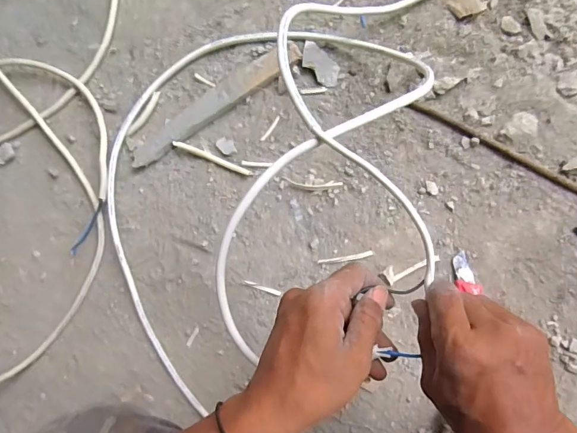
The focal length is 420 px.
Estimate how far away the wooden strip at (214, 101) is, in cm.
56.5
